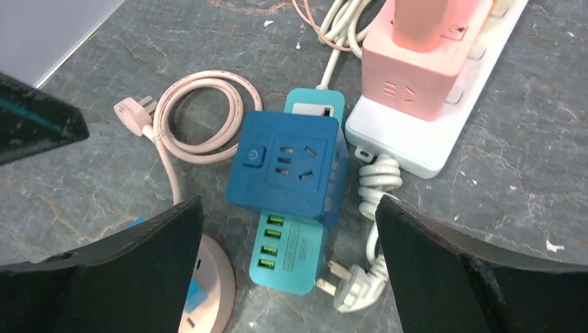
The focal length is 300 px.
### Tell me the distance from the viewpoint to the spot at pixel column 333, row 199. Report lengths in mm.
188

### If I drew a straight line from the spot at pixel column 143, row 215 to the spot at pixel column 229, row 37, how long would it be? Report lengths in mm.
203

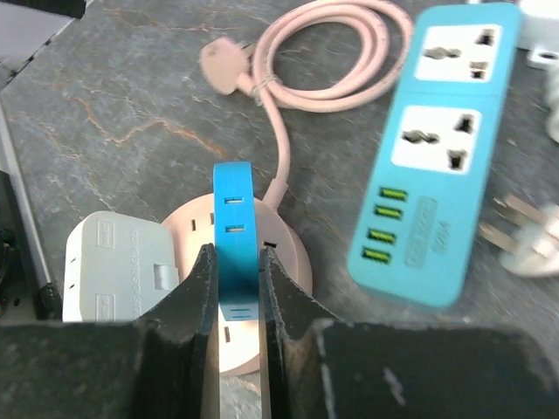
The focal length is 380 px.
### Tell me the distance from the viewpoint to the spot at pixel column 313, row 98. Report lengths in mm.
244

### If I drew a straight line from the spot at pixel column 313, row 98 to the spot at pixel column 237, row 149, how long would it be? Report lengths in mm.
62

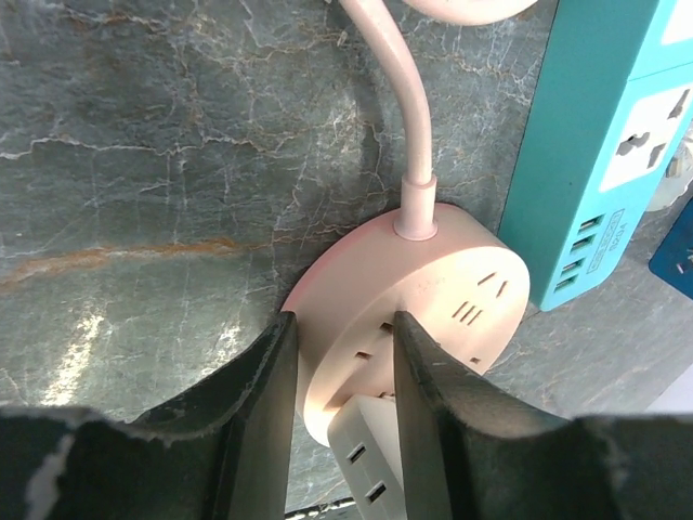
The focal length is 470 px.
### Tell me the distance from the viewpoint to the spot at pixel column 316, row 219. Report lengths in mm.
145

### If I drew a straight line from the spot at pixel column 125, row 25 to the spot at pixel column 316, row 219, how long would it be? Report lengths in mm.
72

